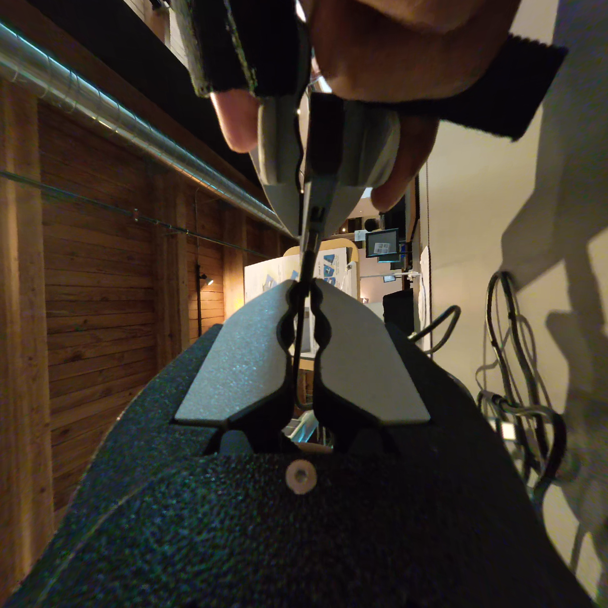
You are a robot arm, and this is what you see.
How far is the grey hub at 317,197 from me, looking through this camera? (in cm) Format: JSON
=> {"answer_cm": 10}
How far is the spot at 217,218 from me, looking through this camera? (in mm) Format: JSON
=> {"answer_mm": 3980}
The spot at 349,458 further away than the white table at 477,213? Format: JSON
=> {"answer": false}
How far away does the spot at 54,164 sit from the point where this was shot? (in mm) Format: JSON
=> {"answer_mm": 2083}
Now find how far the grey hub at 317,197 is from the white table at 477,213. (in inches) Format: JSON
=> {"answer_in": 6}
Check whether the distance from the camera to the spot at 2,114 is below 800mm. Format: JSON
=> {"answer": false}
